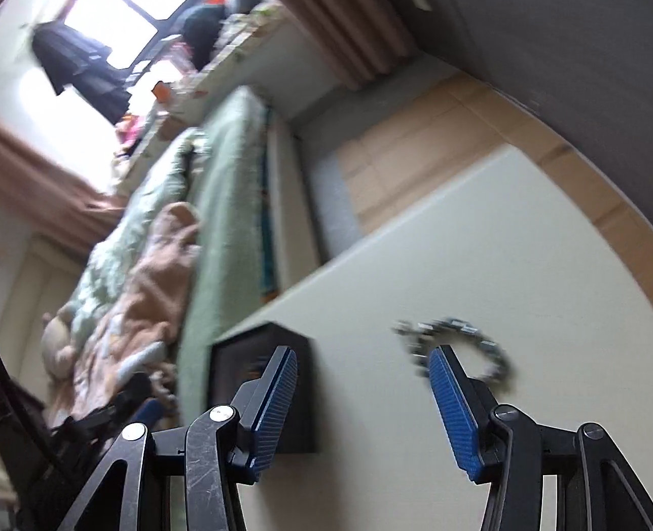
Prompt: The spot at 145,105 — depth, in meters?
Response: 1.963 meters

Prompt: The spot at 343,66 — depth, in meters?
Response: 1.286 meters

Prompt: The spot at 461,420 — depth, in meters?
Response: 0.075 meters

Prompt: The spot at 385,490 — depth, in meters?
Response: 0.191 meters

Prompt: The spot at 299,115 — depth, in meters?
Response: 1.589 meters

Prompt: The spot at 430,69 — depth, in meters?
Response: 1.192 meters

